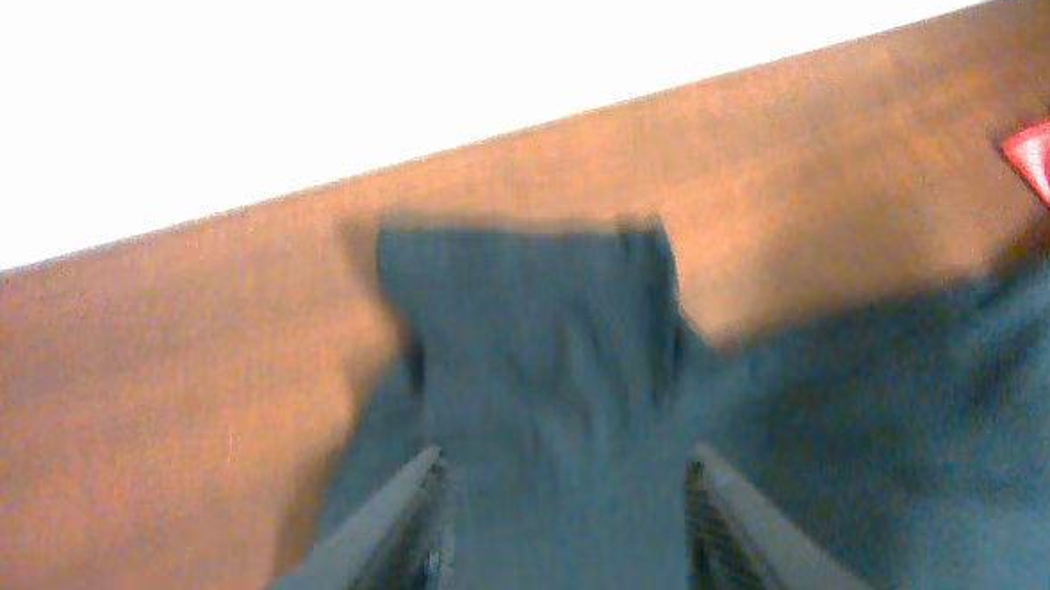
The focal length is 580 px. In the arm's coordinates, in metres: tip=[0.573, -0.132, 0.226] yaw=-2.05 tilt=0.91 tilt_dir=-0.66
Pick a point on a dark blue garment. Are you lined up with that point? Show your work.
Dark blue garment: at (924, 419)
Spot straight below the gripper: (469, 515)
Error right in the picture ≈ 0.301 m
Error up in the picture ≈ 0.063 m
Picture right, in the arm's axes = (cos(yaw), sin(yaw)) = (cos(-2.05), sin(-2.05)) = (-0.461, -0.887)
Picture up, in the arm's axes = (-sin(yaw), cos(yaw)) = (0.887, -0.461)
Move = error right * picture right + error up * picture up = 0.301 * (-0.461, -0.887) + 0.063 * (0.887, -0.461) = (-0.083, -0.296) m
Goal = tip + move = (0.573, -0.132) + (-0.083, -0.296) = (0.490, -0.428) m
Length of the move = sqrt((-0.083)^2 + (-0.296)^2) = 0.307 m
Lined up (within 0.02 m)? 0.307 >= 0.02, so no
